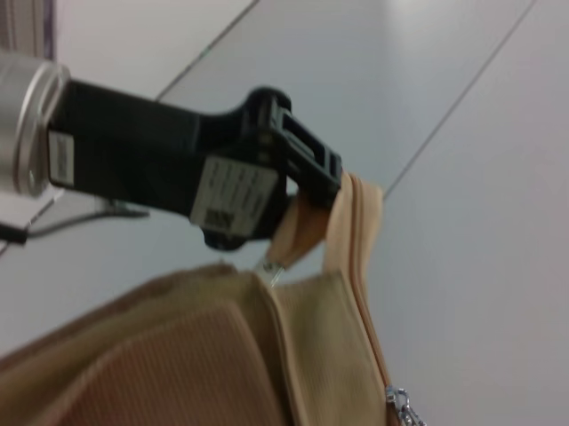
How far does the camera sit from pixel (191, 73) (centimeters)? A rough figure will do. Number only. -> 81
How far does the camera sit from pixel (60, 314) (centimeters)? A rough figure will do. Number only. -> 62
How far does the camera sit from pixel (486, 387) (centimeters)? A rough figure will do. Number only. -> 45
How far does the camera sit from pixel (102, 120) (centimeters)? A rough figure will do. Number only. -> 23
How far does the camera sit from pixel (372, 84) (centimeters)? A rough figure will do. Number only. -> 69
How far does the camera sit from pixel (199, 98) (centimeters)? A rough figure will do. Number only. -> 77
